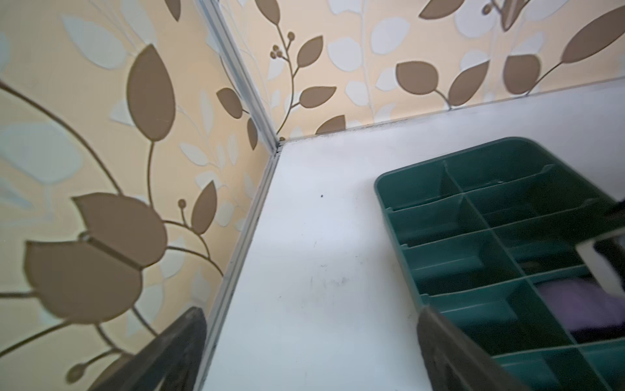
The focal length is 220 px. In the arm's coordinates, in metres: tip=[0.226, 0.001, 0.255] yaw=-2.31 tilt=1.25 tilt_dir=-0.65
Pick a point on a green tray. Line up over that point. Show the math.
Green tray: at (491, 210)
Going straight down, the gripper lands at: (362, 388)
Gap right in the picture ≈ 0.237 m
Gap up in the picture ≈ 0.192 m
Picture right, in the arm's axes = (cos(yaw), sin(yaw)) = (cos(-2.31), sin(-2.31)) = (-0.674, -0.739)
Picture up, in the arm's axes = (-sin(yaw), cos(yaw)) = (0.739, -0.674)
Move = gap right × picture right + gap up × picture up = 0.237 × (-0.674, -0.739) + 0.192 × (0.739, -0.674) = (-0.018, -0.305) m
Target = tip + move = (0.226, 0.001) + (-0.018, -0.305) = (0.208, -0.304) m
Distance to move = √((-0.018)² + (-0.305)²) = 0.306 m
Already lined up (within 0.02 m)? 0.306 ≥ 0.02, so no
